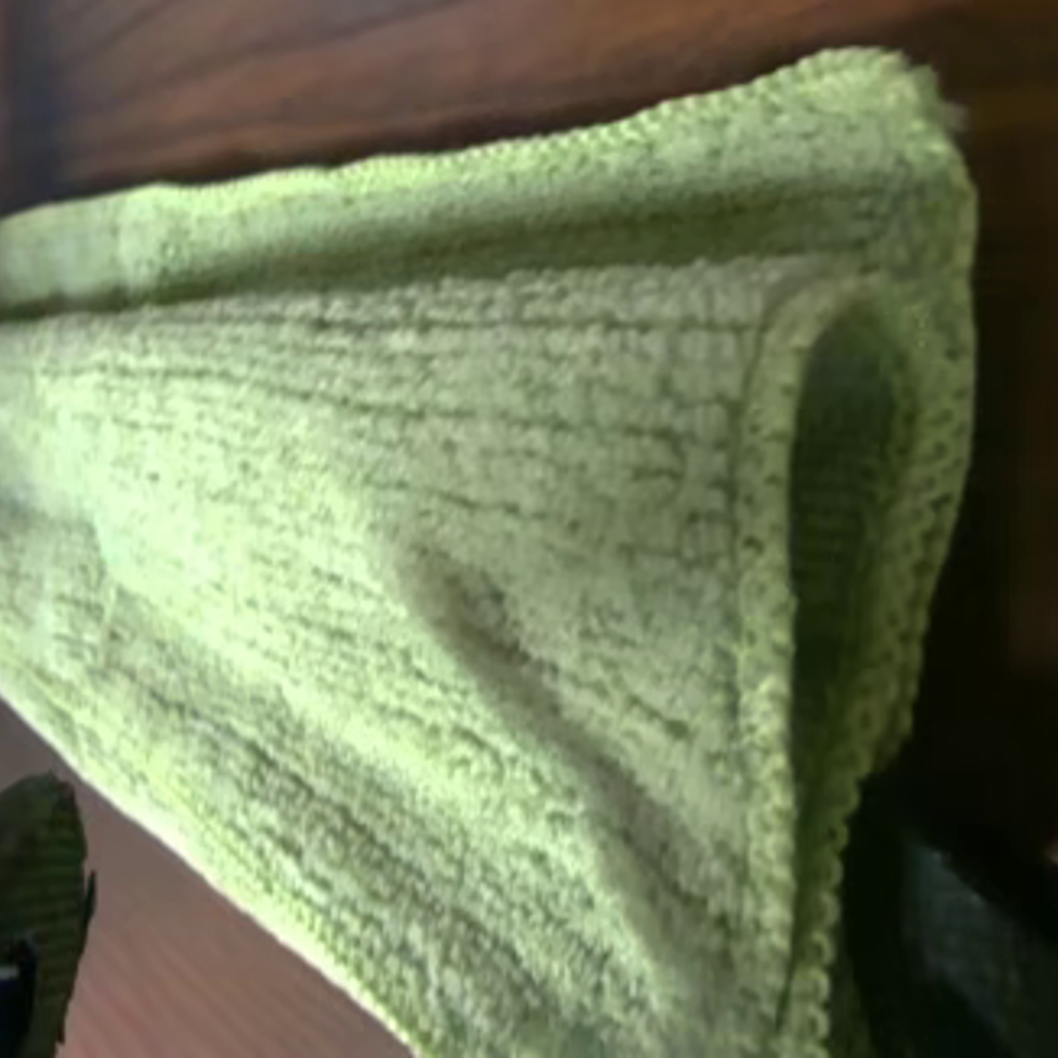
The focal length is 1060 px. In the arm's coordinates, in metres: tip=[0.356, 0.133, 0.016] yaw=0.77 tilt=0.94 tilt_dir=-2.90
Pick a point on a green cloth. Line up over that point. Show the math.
Green cloth: pixel (433, 559)
Spot straight below the gripper: (529, 832)
Offset right in the picture ~ -0.010 m
Offset up in the picture ~ 0.026 m
Picture right, in the arm's axes = (cos(yaw), sin(yaw)) = (cos(0.77), sin(0.77)) = (0.718, 0.696)
Picture up, in the arm's axes = (-sin(yaw), cos(yaw)) = (-0.696, 0.718)
Move = offset right * picture right + offset up * picture up = -0.010 * (0.718, 0.696) + 0.026 * (-0.696, 0.718) = (-0.025, 0.012) m
Target = tip + move = (0.356, 0.133) + (-0.025, 0.012) = (0.331, 0.145) m
Distance to move = sqrt((-0.025)**2 + 0.012**2) = 0.028 m
Lined up to begin with (within 0.02 m)? 0.028 >= 0.02, so no
